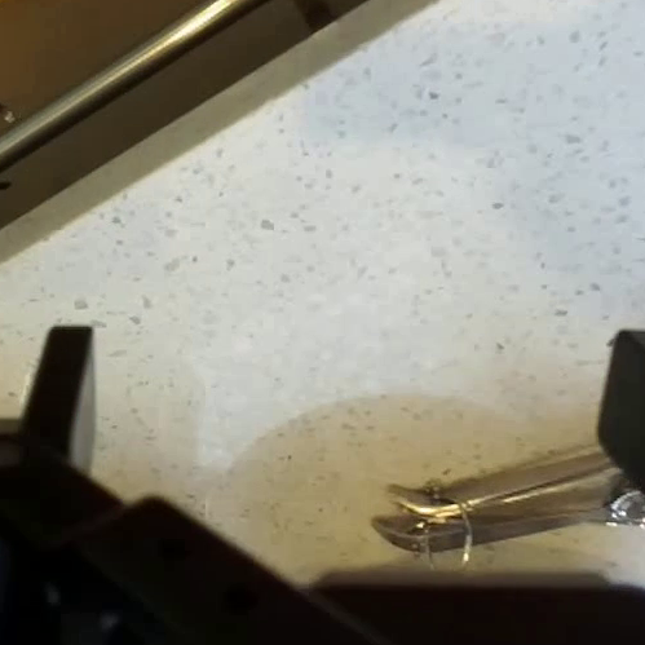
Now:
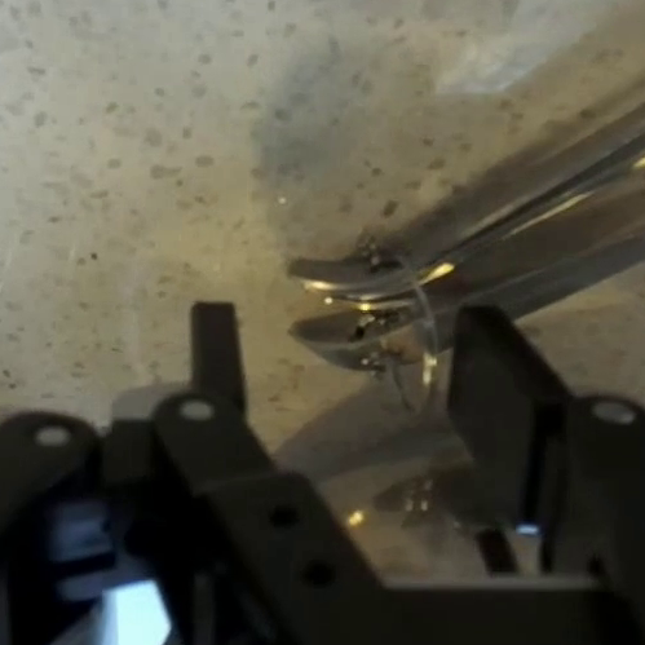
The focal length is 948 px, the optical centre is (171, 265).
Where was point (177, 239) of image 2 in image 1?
[337, 460]
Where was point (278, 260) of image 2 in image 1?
[382, 482]
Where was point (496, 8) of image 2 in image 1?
[529, 399]
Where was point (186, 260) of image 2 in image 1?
[336, 471]
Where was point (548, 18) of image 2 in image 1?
[549, 409]
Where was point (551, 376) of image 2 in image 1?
on the gripper
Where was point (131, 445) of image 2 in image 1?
on the gripper
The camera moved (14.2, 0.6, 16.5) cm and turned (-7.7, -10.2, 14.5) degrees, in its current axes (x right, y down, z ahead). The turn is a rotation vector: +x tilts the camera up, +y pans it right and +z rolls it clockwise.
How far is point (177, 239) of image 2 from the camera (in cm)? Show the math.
Match in image 1: (337, 460)
Lens distortion: small
Corrected for the turn = (337, 460) rotated by (7.7, 10.2, -14.5) degrees = (543, 267)
Parallax in x = 543 - 177 = 366 px
Pixels from centre = 543 - 171 = 372 px
Depth = (focal length * move right - pixels from centre * move ahead) / parallax = (948 * 14.2 - 372 * 16.5) / 366 = (13461.6 - 6138) / 366 = 7323.6 / 366 = 20.0 cm
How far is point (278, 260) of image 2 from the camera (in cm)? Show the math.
Match in image 1: (382, 482)
Lens distortion: small
Corrected for the turn = (382, 482) rotated by (7.7, 10.2, -14.5) degrees = (596, 278)
Parallax in x = 596 - 278 = 318 px
Pixels from centre = 596 - 171 = 425 px
Depth = (focal length * move right - pixels from centre * move ahead) / parallax = (948 * 14.2 - 425 * 16.5) / 318 = (13461.6 - 7012.5) / 318 = 6449.1 / 318 = 20.3 cm
